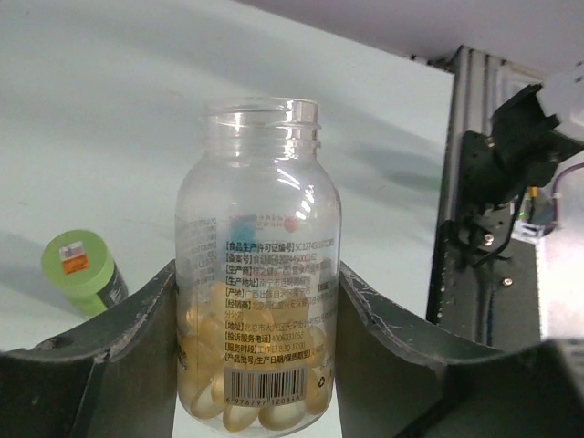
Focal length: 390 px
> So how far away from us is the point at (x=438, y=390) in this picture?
53 mm, roughly.
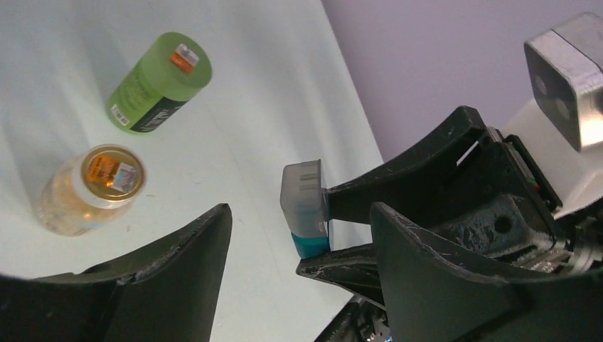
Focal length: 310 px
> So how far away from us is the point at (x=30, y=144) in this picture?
240 mm, roughly.
